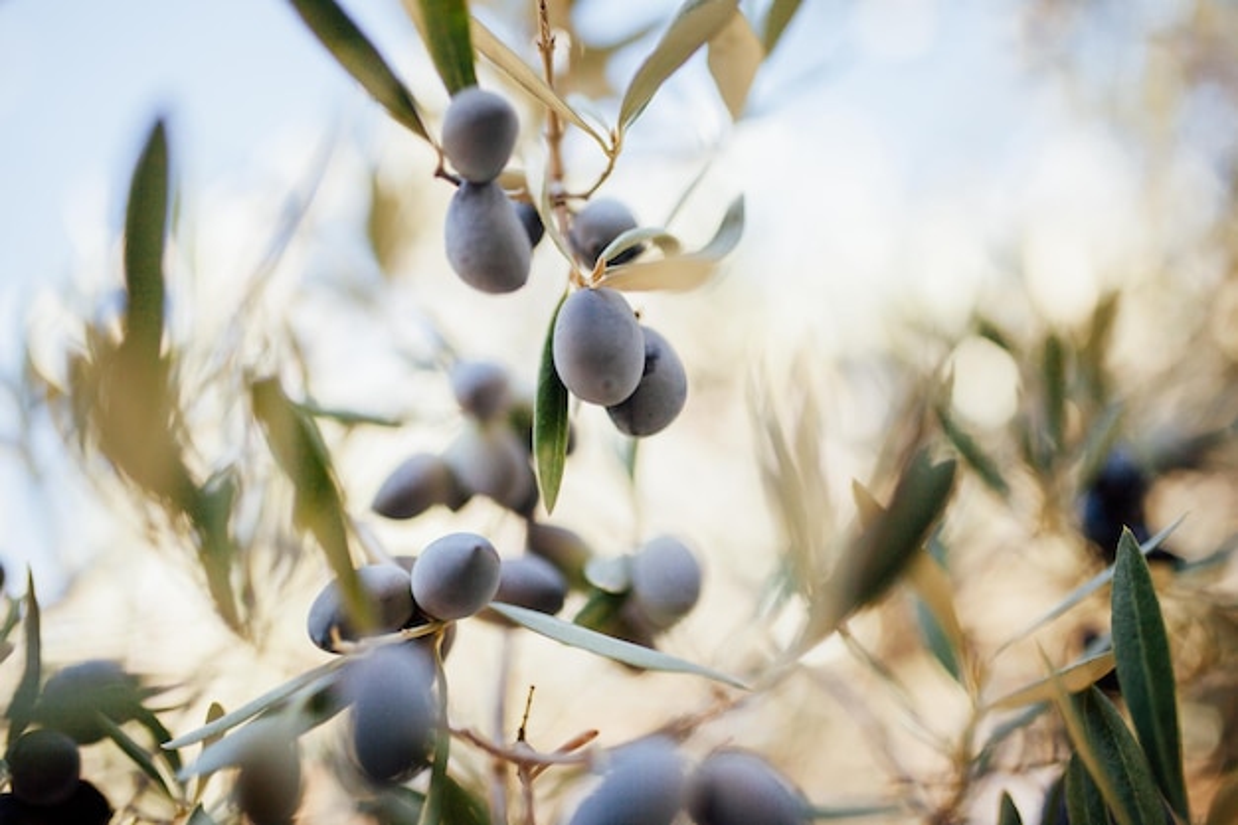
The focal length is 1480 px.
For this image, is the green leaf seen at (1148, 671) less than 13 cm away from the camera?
nope
